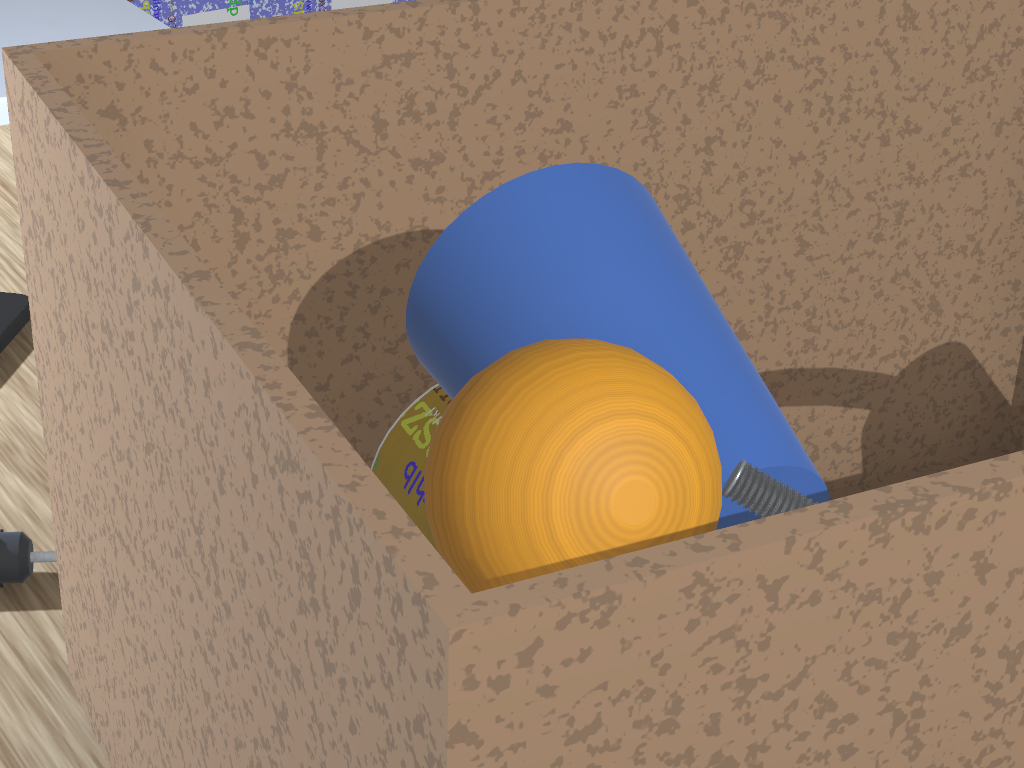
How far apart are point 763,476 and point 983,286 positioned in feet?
1.118

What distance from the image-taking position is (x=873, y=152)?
0.663 metres

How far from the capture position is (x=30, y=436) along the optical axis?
75.7 centimetres

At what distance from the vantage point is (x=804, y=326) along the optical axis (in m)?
0.686

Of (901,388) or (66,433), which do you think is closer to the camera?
(66,433)

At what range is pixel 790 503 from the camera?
16.04 inches

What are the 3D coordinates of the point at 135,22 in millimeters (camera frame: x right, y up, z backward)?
(-433, 416, -2105)

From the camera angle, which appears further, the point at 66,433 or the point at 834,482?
the point at 834,482

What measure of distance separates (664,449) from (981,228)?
35.4cm

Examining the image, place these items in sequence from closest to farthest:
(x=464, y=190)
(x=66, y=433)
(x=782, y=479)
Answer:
(x=782, y=479) < (x=66, y=433) < (x=464, y=190)

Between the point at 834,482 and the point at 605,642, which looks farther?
the point at 834,482

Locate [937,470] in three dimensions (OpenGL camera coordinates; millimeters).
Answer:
(174, -35, -747)

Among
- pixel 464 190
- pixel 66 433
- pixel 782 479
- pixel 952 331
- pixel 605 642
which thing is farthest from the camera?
pixel 952 331

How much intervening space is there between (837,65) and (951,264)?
110 millimetres

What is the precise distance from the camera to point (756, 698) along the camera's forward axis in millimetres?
315

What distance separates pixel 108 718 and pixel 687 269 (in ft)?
0.745

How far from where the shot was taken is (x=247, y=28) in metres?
0.534

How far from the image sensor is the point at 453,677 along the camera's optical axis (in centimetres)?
28.1

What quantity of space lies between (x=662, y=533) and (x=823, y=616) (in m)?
0.081

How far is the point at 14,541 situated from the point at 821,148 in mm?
320

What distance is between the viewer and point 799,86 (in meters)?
0.634

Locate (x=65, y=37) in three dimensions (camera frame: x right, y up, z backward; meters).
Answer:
(-0.500, 0.388, -2.050)

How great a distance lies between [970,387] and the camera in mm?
742
